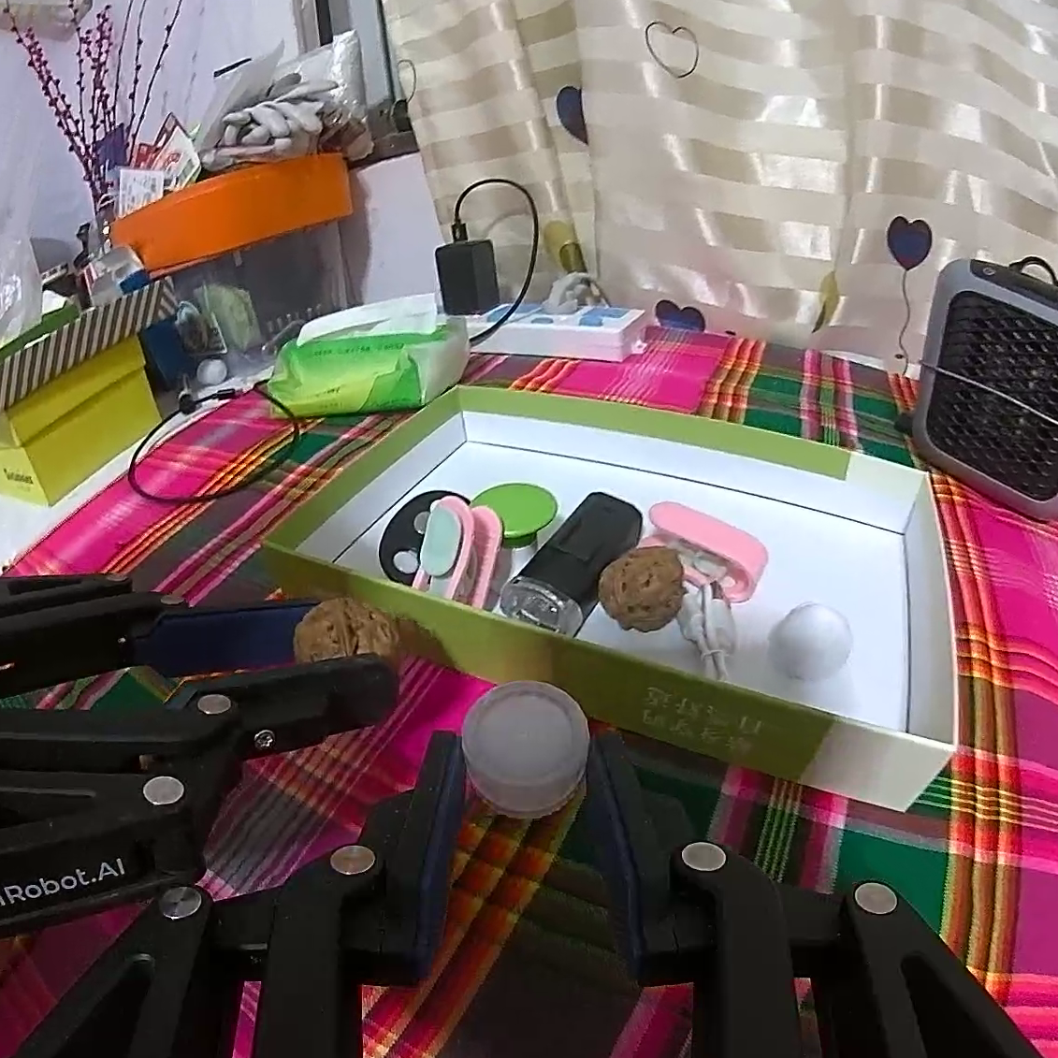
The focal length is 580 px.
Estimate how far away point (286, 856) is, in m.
0.148
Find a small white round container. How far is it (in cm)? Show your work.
Pixel: (525, 738)
Endpoints: (525, 681), (525, 818)
Size in pixels = 818 − 681 = 137 px
Real size ≈ 3.0 cm
Distance from the camera = focal length × real size / size in pixels = 580 × 3.0 / 137 = 12.7 cm
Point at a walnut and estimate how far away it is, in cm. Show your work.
Pixel: (644, 582)
Endpoints: (600, 588), (683, 588)
Size in pixels = 683 − 600 = 83 px
Real size ≈ 2.8 cm
Distance from the camera = focal length × real size / size in pixels = 580 × 2.8 / 83 = 19.6 cm
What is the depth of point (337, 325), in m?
0.363
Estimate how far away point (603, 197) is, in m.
0.397
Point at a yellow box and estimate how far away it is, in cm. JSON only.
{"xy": [67, 430], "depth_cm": 35.9}
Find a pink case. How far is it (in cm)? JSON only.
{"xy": [675, 523], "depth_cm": 20.5}
